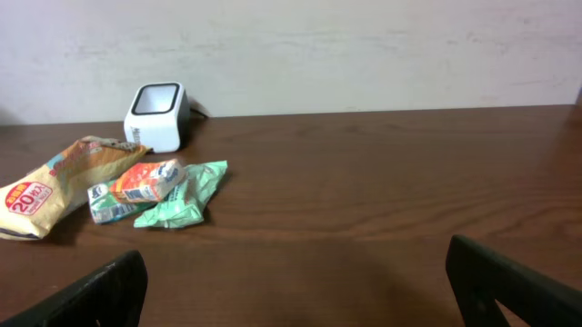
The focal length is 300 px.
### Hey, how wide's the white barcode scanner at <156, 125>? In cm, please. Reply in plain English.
A gripper closing on the white barcode scanner at <156, 125> needs an opening of about 10.3 cm.

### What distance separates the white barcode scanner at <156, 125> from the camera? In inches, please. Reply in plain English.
From the lens, the white barcode scanner at <156, 125> is about 18.5 in away.

